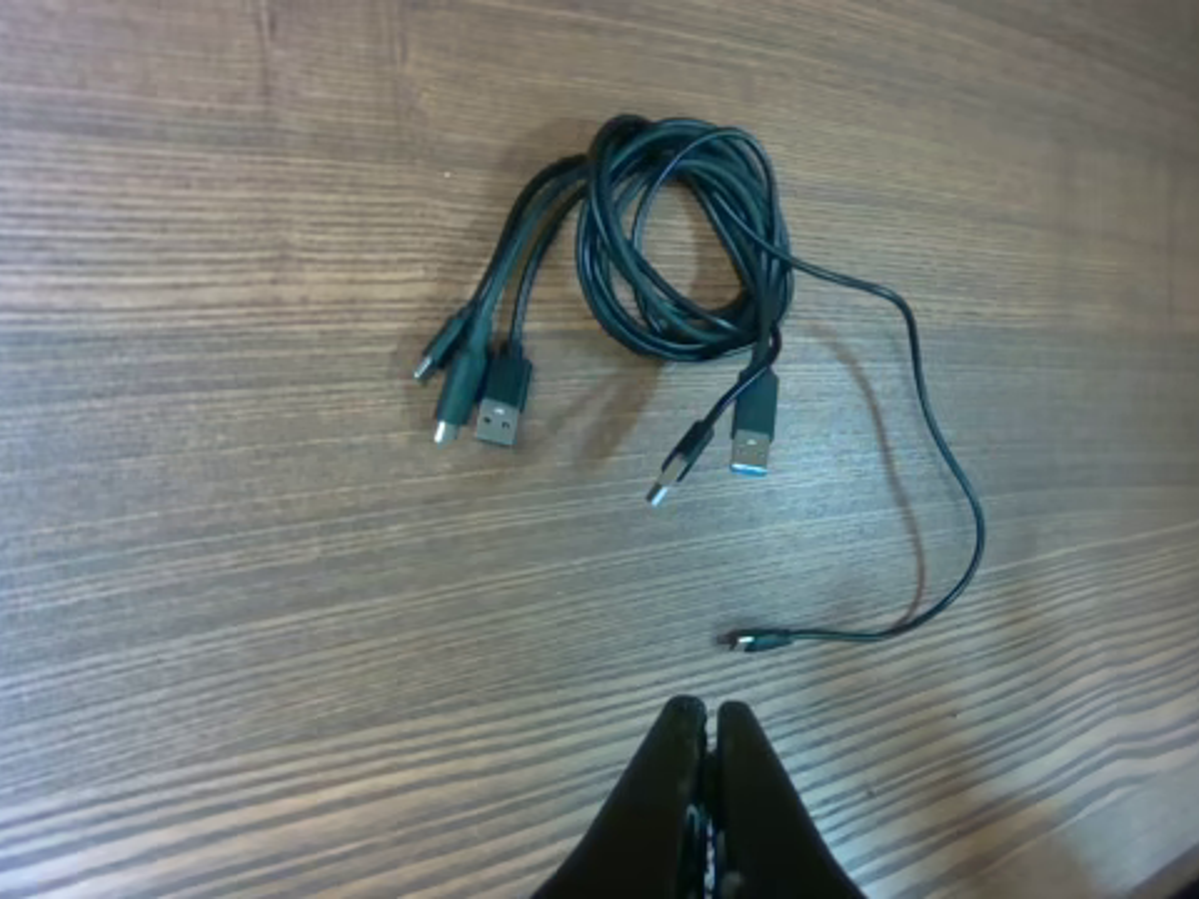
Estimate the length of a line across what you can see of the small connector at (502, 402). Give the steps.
Actual size: about 3.0 cm
Endpoints: (492, 443), (515, 351)
Size in pixels = sqrt((515 - 492)^2 + (443 - 351)^2) = 95 px
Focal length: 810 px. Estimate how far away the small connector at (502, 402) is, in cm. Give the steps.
Depth = focal length * actual size / size in pixels = 810 * 3.0 / 95 = 25.6 cm
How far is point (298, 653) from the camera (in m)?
0.234
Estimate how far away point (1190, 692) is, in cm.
49.9
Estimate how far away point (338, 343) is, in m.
0.239
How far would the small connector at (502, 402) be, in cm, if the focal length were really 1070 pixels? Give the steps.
Depth = focal length * actual size / size in pixels = 1070 * 3.0 / 95 = 33.8 cm
